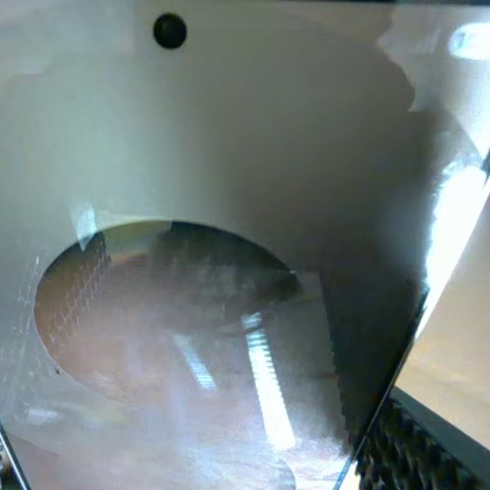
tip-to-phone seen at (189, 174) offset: right by 0.1 cm, up by 5.3 cm, back by 0.9 cm
